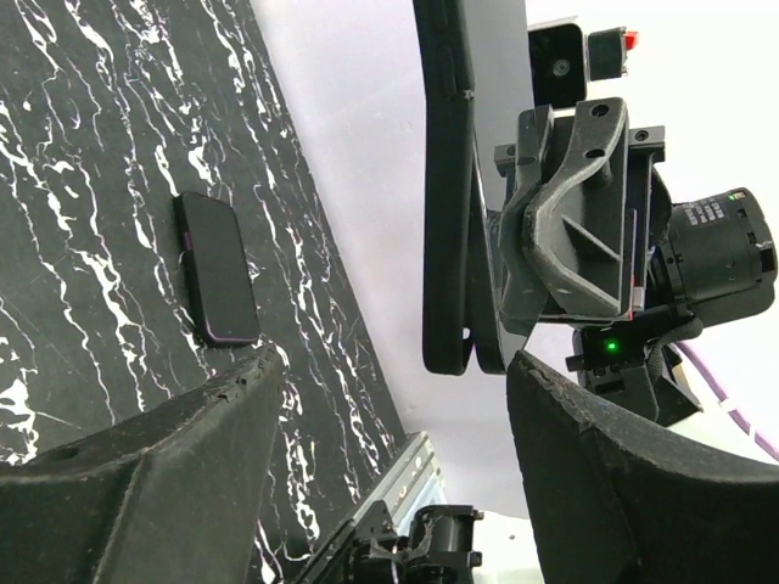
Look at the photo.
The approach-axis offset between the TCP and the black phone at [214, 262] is 265 millimetres.
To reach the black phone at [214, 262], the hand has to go left.
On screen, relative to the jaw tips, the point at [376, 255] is higher.
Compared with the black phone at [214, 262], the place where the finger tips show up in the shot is lower.
